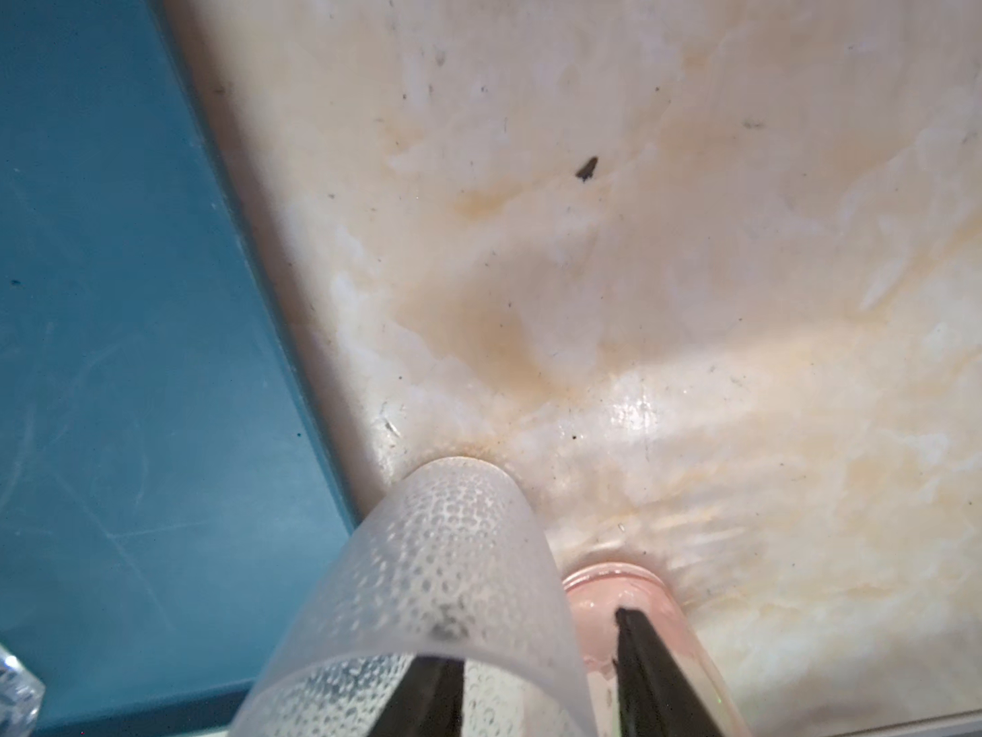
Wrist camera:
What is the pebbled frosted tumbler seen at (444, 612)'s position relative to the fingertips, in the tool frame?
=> 18 mm left, 16 mm up and 3 mm back.
